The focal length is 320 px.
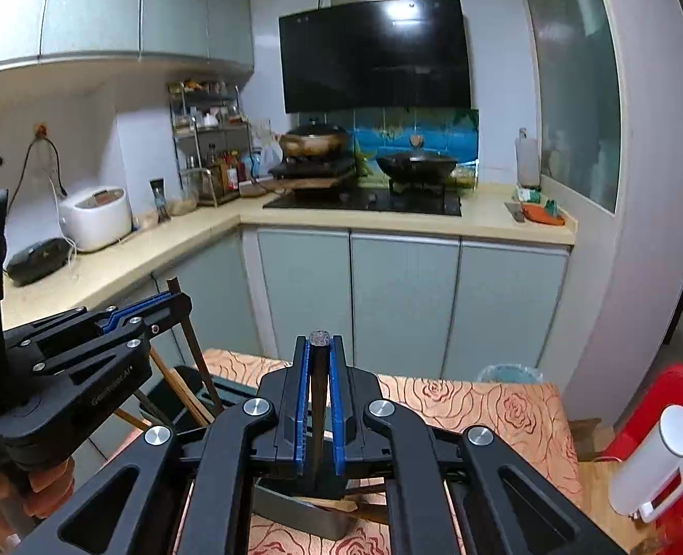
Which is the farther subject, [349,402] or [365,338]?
[365,338]

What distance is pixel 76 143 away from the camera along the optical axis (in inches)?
36.07

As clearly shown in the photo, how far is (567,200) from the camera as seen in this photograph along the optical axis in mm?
860

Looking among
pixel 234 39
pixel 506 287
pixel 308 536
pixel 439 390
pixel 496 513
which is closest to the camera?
pixel 496 513

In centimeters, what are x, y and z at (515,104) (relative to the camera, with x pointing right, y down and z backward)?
(80.0, -76.6, -111.5)

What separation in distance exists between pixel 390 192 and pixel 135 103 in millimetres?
1148

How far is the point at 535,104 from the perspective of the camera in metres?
1.08

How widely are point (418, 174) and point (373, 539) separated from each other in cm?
106.7

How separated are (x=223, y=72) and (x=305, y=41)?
1.418ft

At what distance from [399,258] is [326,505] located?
35.48 inches

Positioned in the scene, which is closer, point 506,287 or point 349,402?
point 349,402

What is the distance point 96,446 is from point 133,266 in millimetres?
534

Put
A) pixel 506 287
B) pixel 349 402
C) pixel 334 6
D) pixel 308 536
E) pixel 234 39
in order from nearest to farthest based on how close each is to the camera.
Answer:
pixel 349 402, pixel 308 536, pixel 506 287, pixel 334 6, pixel 234 39

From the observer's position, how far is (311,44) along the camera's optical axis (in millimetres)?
1156

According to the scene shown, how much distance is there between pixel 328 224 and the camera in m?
1.06

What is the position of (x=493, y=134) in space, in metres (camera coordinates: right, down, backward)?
(0.701, -0.641, -1.217)

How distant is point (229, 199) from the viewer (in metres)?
1.36

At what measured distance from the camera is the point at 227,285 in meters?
1.15

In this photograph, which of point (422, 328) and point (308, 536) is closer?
point (308, 536)

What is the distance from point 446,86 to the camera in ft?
3.61

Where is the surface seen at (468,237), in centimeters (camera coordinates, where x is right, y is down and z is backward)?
(39.8, -12.3, -92.9)

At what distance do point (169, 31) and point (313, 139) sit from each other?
778mm

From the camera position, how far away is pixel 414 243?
3.260 feet
